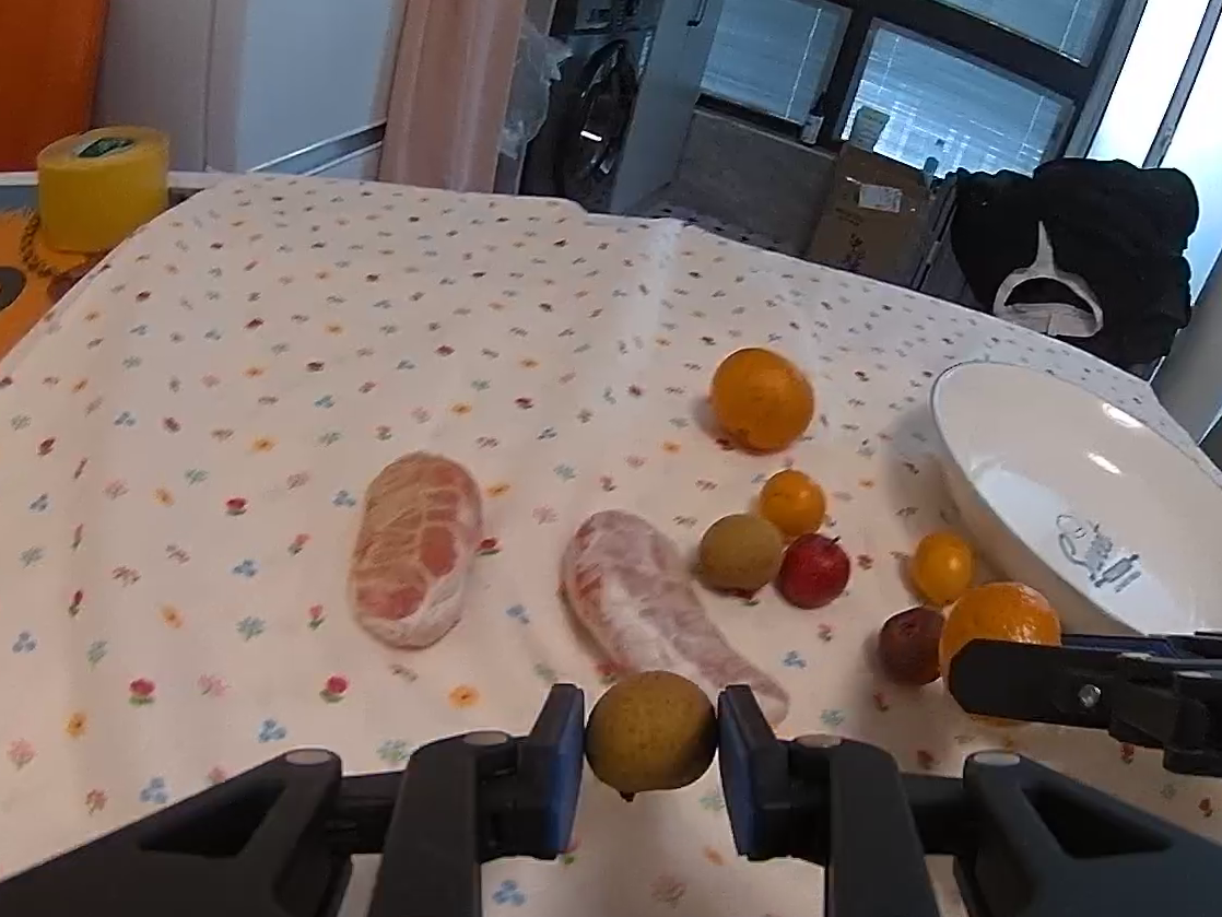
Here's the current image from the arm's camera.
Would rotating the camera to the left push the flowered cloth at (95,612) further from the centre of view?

no

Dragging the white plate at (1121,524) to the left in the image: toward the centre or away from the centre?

toward the centre

